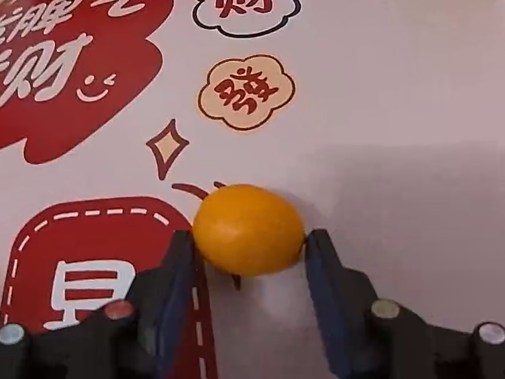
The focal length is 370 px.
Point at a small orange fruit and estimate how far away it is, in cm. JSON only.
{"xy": [249, 229], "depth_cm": 11.1}
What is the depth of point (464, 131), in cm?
15.7
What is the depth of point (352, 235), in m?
0.132
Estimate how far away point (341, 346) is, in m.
0.072
